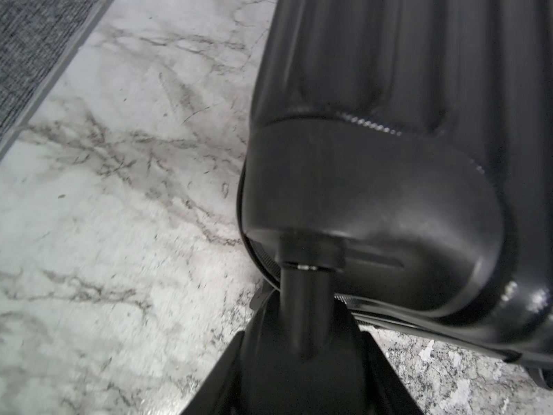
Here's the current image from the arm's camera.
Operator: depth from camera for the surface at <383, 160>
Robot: The surface at <383, 160> sits about 56 millimetres away.
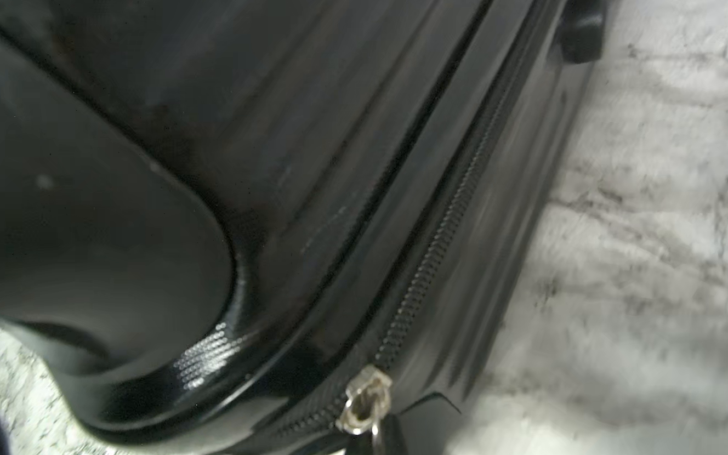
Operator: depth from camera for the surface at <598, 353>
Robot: The surface at <598, 353> sits about 162 millimetres away.
